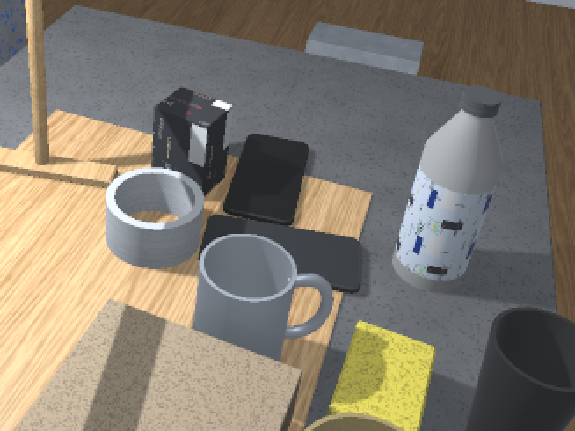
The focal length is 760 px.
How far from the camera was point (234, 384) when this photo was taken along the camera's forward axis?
1.786ft

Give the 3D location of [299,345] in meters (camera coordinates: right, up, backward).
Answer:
(0.008, -0.107, -0.659)

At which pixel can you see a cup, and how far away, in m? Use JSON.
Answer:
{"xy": [523, 403], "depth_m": 0.540}

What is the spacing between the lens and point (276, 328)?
1.914 feet

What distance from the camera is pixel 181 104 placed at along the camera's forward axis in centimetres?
75.7

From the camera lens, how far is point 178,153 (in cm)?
76.7

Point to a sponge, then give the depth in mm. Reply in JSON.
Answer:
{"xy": [385, 377], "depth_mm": 606}

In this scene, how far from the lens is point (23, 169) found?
2.531ft

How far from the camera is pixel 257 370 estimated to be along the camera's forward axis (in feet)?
1.83

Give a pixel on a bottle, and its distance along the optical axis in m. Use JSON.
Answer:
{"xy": [451, 196], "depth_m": 0.671}

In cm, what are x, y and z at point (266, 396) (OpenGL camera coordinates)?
(-1.6, -12.3, -54.1)

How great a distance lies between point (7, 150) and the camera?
0.79 m

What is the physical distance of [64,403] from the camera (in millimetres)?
507
